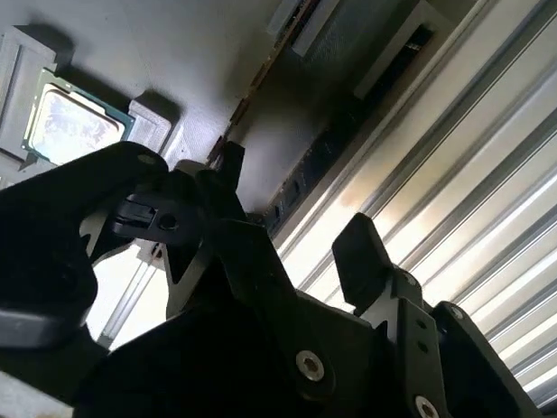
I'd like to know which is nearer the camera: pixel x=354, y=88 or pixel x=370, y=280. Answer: Pixel x=370, y=280.
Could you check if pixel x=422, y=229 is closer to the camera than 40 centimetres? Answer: Yes.
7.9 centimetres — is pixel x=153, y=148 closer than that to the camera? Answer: No.
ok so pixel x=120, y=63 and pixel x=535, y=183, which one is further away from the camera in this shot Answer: Pixel x=535, y=183.
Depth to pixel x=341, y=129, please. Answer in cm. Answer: 15.0 centimetres.
